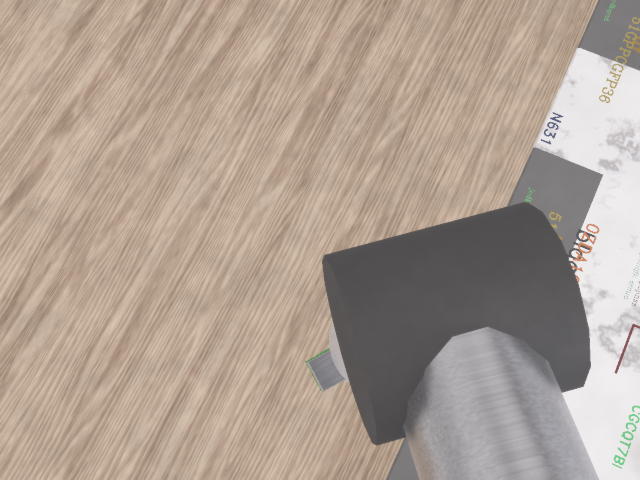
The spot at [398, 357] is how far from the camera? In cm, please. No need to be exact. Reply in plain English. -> Roughly 35 cm.
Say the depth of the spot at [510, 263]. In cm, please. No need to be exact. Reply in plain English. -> I'd estimate 36 cm.
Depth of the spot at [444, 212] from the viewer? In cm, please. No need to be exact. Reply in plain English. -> Approximately 193 cm.
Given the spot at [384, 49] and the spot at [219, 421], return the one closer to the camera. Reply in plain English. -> the spot at [219, 421]
